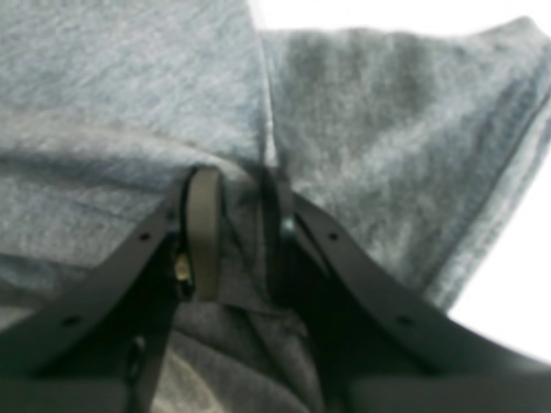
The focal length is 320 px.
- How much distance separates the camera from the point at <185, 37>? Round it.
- 12 centimeters
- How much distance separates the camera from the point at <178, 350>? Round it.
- 11 centimeters
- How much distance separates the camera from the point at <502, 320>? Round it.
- 14 centimeters
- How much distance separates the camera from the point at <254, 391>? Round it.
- 10 centimeters
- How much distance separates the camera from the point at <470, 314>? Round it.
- 14 centimeters
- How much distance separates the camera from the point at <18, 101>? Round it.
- 11 centimeters
